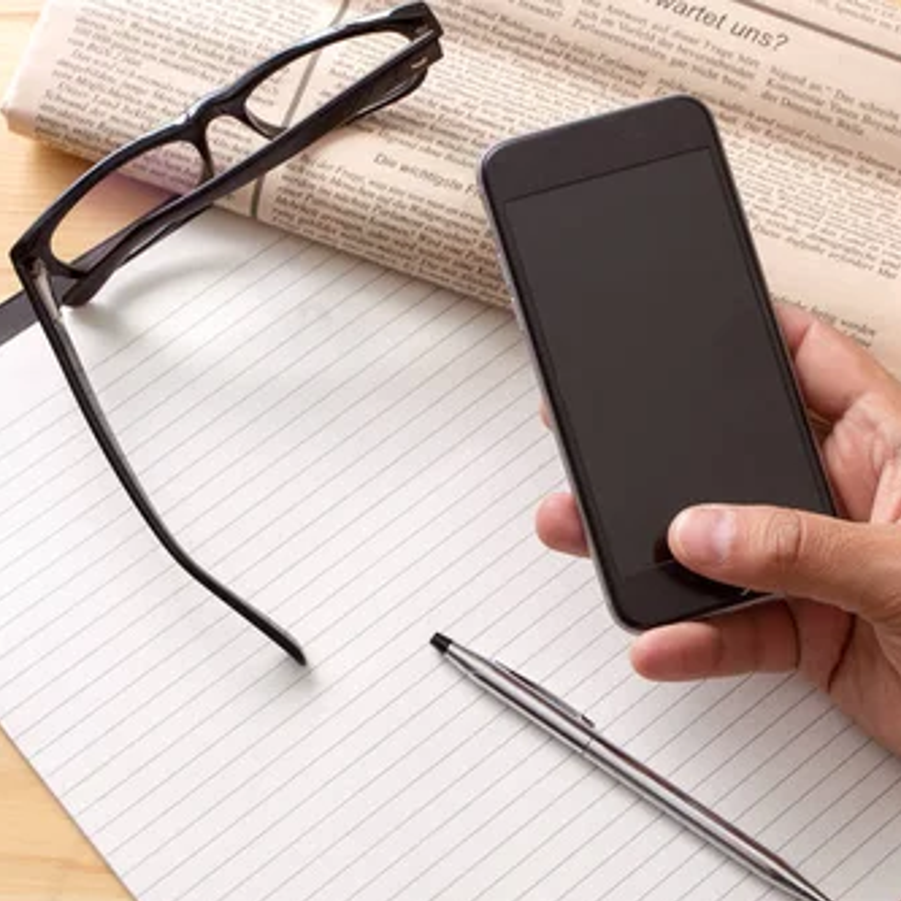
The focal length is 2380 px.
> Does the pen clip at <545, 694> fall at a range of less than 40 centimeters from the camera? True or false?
false
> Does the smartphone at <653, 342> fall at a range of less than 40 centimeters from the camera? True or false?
false
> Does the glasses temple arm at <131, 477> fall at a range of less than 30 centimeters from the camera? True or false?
false
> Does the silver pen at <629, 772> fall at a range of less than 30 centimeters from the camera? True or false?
false
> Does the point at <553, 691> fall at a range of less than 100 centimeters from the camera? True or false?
true
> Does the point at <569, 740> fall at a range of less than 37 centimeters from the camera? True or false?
false
